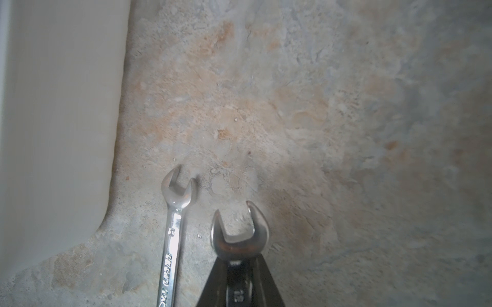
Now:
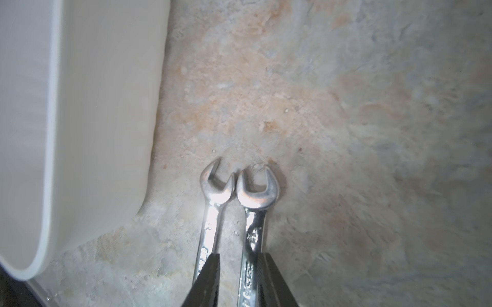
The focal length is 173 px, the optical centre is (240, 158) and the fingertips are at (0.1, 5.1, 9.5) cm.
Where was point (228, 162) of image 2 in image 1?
[188, 168]
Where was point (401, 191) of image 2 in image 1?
[329, 182]
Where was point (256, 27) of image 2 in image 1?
[206, 49]
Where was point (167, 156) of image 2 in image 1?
[129, 168]
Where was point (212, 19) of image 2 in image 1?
[167, 40]
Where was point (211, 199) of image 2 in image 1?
[172, 205]
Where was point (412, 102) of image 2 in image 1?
[329, 109]
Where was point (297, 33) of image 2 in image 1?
[240, 54]
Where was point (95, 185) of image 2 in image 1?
[49, 198]
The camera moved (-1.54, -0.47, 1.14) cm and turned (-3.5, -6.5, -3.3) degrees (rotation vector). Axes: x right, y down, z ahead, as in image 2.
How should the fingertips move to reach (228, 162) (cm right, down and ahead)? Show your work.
Same point in image 1: (188, 168)
Lens distortion: small
With the camera's turn undone = (188, 168) rotated by (3.5, 6.5, 3.3) degrees = (209, 155)
Disparity in x = 209 − 228 = -19 px
Pixels from centre = 209 − 240 = -31 px
Depth = (focal length × move right − pixels from centre × move ahead) / disparity = (173 × (-1.54) − (-31) × 1.14) / (-19) = (-266.42 − (-35.34)) / (-19) = -231.08 / (-19) = 12.2 cm
Right of the camera = (x − centre x) × depth / focal length = (228 − 240) × 12.2 / 173 = -0.8 cm
Down from the camera = (y − centre y) × depth / focal length = (162 − 158) × 12.2 / 173 = 0.3 cm
From the fingertips = (right, down, depth) − fingertips = (-0.8, 0.3, 12.2) − (0.1, 5.1, 9.5) = (-0.9, -4.8, 2.7) cm
Would the fingertips close on that exact spot? no
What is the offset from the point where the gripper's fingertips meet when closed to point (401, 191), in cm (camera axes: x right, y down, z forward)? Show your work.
Same point in image 1: (329, 182)
Lens distortion: small
With the camera's turn undone = (329, 182) rotated by (3.5, 6.5, 3.3) degrees = (353, 179)
Disparity in x = 353 − 401 = -48 px
Pixels from centre = 353 − 240 = 113 px
Depth = (focal length × move right − pixels from centre × move ahead) / disparity = (173 × (-1.54) − 113 × 1.14) / (-48) = (-266.42 − 128.82) / (-48) = -395.24 / (-48) = 8.2 cm
Right of the camera = (x − centre x) × depth / focal length = (401 − 240) × 8.2 / 173 = 7.6 cm
Down from the camera = (y − centre y) × depth / focal length = (191 − 158) × 8.2 / 173 = 1.6 cm
From the fingertips = (right, down, depth) − fingertips = (7.6, 1.6, 8.2) − (0.1, 5.1, 9.5) = (7.5, -3.5, -1.3) cm
Would the fingertips close on that exact spot? no
